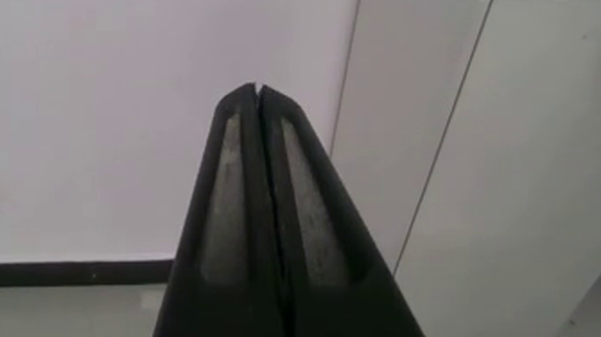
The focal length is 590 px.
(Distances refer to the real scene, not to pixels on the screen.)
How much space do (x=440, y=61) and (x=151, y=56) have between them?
314 millimetres

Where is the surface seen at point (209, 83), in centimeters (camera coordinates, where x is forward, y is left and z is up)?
(63.2, 10.2, 9.3)

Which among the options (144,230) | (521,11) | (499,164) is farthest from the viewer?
(144,230)

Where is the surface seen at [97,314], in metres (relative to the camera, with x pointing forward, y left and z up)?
(0.813, 0.291, -0.210)

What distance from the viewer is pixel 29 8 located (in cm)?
53.1

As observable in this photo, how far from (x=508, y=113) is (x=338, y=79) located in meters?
0.264

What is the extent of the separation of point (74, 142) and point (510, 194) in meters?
0.460

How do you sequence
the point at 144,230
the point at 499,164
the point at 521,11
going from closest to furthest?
the point at 521,11, the point at 499,164, the point at 144,230

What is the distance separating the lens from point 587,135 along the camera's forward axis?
0.453m

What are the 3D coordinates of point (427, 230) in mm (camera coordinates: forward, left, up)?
(501, -100, -50)

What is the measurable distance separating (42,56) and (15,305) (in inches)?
16.23

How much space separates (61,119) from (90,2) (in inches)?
6.01

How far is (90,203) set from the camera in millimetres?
728

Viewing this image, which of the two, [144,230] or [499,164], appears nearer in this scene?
[499,164]

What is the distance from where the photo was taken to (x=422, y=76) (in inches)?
17.60

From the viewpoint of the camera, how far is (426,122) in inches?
17.58

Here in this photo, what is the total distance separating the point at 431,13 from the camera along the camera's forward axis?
1.380ft

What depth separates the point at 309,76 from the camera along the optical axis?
648mm

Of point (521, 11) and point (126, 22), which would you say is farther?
point (126, 22)

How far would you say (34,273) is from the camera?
0.794m

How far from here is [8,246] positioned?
759mm

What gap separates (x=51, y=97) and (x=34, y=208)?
0.604 feet

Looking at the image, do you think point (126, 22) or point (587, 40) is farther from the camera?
point (126, 22)
